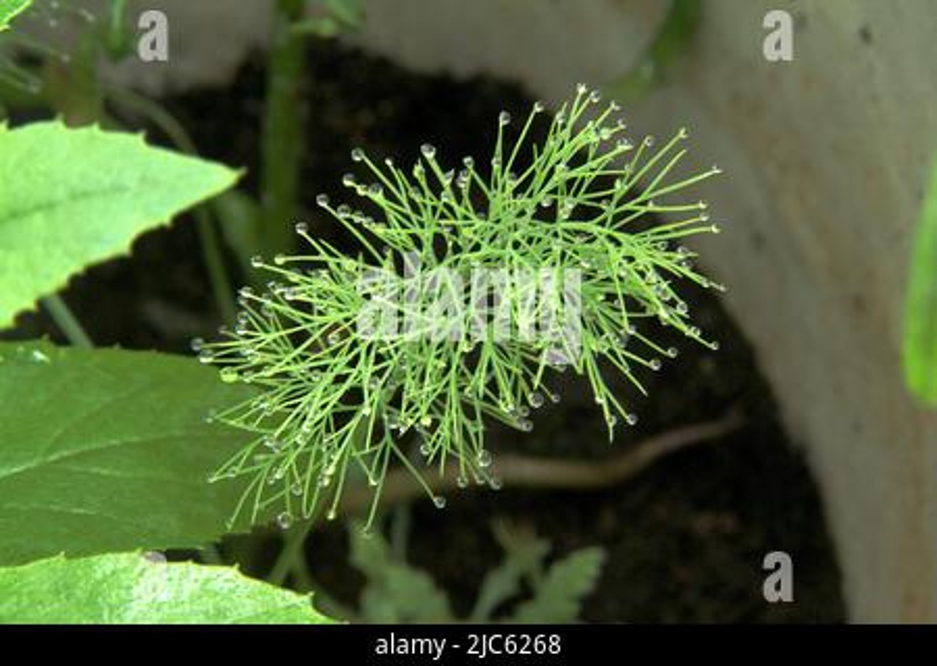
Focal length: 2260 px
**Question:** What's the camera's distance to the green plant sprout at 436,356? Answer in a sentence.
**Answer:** From the lens, the green plant sprout at 436,356 is about 32.9 centimeters away.

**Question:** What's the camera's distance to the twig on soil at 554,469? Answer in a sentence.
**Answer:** From the lens, the twig on soil at 554,469 is about 45.6 centimeters away.

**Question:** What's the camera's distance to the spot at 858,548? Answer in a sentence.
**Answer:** From the lens, the spot at 858,548 is about 43.5 centimeters away.

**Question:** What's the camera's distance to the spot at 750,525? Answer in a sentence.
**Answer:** From the lens, the spot at 750,525 is about 45.5 centimeters away.

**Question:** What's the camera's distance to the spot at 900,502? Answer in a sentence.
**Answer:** From the lens, the spot at 900,502 is about 41.0 centimeters away.

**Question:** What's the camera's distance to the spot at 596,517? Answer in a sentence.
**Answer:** From the lens, the spot at 596,517 is about 45.9 centimeters away.

